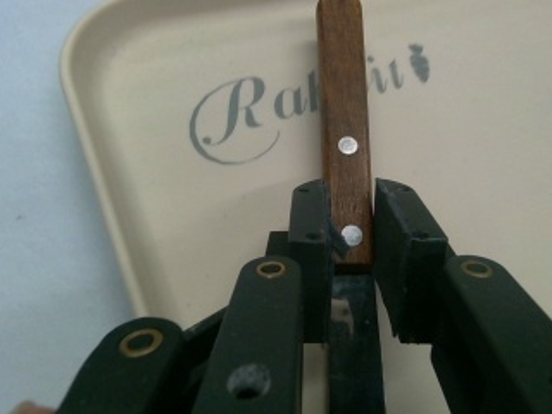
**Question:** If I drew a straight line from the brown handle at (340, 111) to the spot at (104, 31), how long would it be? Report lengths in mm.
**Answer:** approx 83 mm

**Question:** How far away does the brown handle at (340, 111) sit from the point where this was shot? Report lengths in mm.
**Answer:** Somewhere near 104 mm.

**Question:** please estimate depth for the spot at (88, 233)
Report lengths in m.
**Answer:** The depth is 0.110 m.

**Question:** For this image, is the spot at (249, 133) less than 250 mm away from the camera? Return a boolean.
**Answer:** True

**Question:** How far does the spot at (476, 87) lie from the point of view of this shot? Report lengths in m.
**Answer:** Approximately 0.149 m.

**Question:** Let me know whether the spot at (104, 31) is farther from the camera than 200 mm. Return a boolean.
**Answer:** False

